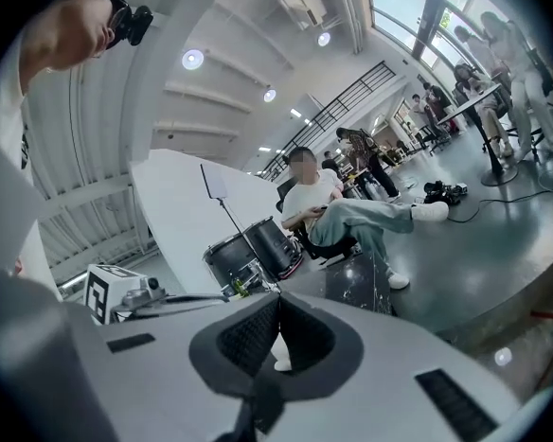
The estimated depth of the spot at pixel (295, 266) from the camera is 2.26 m.
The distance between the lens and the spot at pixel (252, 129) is 6.23 m.
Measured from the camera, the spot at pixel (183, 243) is 1.30 m away.
